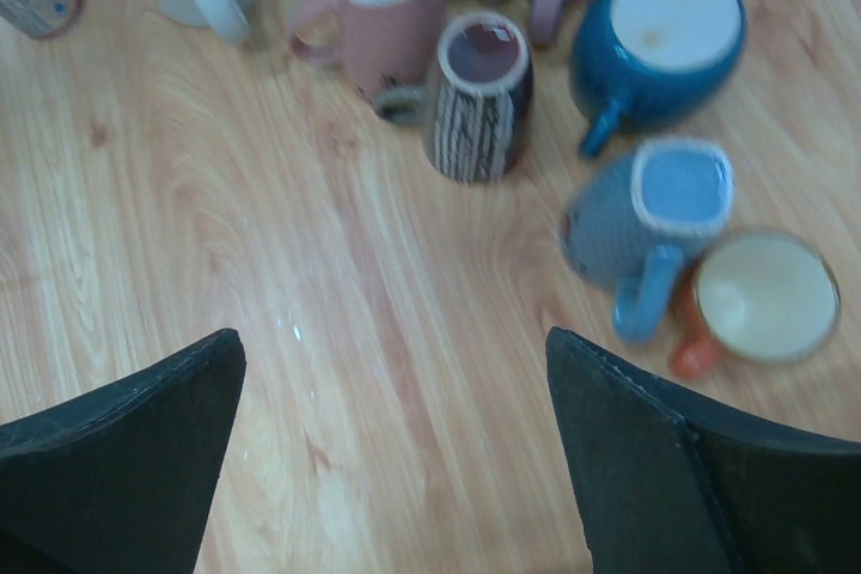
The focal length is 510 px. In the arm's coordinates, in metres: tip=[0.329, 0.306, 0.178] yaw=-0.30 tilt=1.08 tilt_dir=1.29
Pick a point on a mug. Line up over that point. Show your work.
Mug: at (657, 48)
Going straight down, the gripper lands at: (403, 369)
Error right in the image ≈ 0.133 m
Error up in the image ≈ 0.154 m
Image right, in the arm's axes = (cos(yaw), sin(yaw)) = (cos(-0.30), sin(-0.30)) = (0.955, -0.296)
Image up, in the arm's axes = (-sin(yaw), cos(yaw)) = (0.296, 0.955)
Move = error right × image right + error up × image up = 0.133 × (0.955, -0.296) + 0.154 × (0.296, 0.955) = (0.173, 0.108) m
New position = tip + move = (0.329, 0.306) + (0.173, 0.108) = (0.502, 0.414) m
Distance to move = √(0.173² + 0.108²) = 0.204 m
Lined up before the move (within 0.02 m)? 0.204 ≥ 0.02, so no
